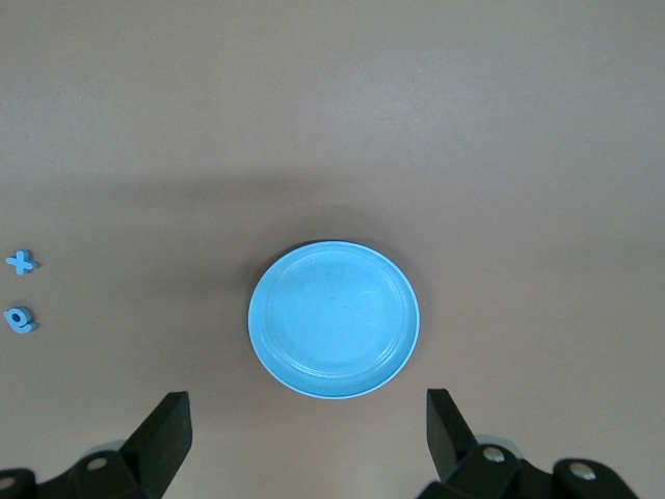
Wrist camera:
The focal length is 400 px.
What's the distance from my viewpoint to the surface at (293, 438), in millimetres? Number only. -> 531
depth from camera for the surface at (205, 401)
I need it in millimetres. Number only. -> 517
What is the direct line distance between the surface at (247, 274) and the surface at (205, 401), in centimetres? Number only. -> 18.4
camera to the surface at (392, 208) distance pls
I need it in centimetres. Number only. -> 45.6
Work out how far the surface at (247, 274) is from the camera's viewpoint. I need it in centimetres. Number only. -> 47.5
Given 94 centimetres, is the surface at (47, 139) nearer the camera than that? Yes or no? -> Yes.
